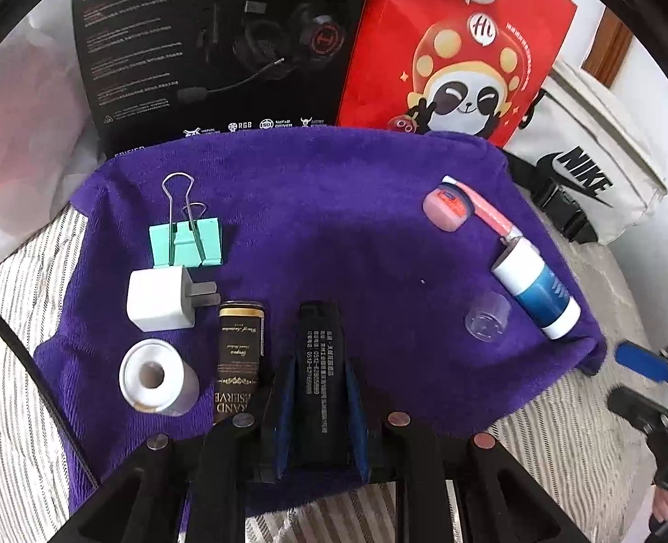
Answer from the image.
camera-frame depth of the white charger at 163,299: 10.8 cm
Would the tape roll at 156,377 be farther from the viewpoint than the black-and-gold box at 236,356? no
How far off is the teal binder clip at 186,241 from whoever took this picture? 13.9 cm
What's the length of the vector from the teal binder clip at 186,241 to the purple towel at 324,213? 9.0 cm
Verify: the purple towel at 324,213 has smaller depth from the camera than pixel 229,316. no
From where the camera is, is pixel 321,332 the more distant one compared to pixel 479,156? no
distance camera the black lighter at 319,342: 12.0 cm
